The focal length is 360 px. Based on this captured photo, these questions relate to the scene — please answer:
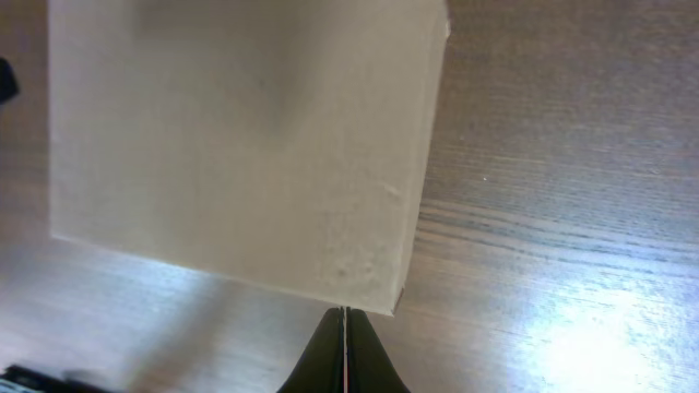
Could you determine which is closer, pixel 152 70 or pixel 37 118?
pixel 152 70

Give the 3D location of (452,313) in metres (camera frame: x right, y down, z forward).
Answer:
(0.086, 0.096, 0.287)

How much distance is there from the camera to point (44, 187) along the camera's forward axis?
0.383 m

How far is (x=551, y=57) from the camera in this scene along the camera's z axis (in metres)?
0.213

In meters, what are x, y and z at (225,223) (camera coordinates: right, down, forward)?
(-0.056, 0.013, 0.165)

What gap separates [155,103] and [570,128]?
23.9 cm

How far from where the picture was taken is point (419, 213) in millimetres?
268

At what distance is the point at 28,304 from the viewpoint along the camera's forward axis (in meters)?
0.463

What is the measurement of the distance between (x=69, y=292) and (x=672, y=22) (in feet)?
1.993

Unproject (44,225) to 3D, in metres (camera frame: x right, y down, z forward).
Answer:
(-0.347, 0.034, 0.403)

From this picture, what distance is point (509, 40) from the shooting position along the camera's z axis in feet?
0.712

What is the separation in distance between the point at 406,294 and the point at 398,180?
0.180 metres

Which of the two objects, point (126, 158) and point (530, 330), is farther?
point (530, 330)

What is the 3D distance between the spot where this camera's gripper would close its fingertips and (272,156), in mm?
84

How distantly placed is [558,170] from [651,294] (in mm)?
108

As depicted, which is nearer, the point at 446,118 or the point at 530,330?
the point at 446,118

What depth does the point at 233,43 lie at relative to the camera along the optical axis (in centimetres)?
15.1

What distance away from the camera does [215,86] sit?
15.6cm

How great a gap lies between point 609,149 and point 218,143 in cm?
23.0

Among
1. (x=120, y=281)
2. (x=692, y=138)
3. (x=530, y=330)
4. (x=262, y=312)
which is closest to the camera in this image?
(x=692, y=138)

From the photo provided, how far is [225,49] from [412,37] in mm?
79

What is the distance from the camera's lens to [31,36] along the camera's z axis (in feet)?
1.059

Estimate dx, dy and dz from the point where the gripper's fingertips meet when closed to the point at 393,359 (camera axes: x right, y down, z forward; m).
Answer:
(0.043, 0.114, 0.225)

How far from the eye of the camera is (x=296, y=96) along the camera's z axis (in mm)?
146

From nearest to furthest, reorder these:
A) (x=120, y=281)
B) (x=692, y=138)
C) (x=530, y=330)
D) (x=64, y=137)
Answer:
(x=64, y=137) < (x=692, y=138) < (x=530, y=330) < (x=120, y=281)

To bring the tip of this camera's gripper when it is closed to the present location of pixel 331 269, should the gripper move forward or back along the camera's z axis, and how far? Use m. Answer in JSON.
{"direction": "forward", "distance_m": 0.057}

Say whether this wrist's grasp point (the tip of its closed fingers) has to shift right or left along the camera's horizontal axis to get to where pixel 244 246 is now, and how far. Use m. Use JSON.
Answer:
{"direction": "left", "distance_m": 0.047}
